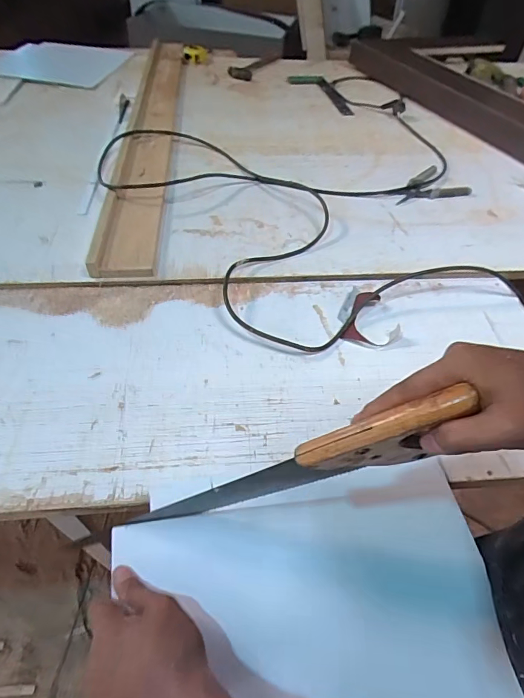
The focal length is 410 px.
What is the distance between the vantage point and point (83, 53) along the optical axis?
4.932 ft

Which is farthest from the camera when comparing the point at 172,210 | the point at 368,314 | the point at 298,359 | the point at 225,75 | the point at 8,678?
the point at 225,75

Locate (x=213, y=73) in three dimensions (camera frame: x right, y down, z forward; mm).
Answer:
(-175, -991, 1463)

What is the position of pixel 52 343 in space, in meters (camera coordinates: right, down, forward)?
(-0.310, -0.008, 0.603)

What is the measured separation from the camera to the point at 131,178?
2.791ft

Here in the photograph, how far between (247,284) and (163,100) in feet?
2.74

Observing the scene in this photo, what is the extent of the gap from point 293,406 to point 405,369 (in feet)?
0.61

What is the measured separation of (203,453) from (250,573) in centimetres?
14.6

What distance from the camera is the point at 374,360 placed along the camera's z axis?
0.61 m

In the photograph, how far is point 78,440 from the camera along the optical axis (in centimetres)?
50.0

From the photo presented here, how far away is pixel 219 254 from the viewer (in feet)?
2.35

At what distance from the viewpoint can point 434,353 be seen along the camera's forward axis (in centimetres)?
62.8

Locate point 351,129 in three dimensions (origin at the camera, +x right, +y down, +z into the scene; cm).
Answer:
(25.8, -63.4, 117.6)

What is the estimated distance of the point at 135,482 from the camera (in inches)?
18.39

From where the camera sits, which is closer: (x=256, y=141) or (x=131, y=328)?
(x=131, y=328)

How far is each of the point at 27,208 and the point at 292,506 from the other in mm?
761

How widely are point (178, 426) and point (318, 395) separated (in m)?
0.19

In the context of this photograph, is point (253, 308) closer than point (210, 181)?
Yes

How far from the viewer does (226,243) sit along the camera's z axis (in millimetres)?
744

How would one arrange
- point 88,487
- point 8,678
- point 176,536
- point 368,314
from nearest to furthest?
point 176,536, point 88,487, point 368,314, point 8,678

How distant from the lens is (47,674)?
103.4 centimetres

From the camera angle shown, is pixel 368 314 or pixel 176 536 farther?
pixel 368 314

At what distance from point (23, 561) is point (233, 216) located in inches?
44.64
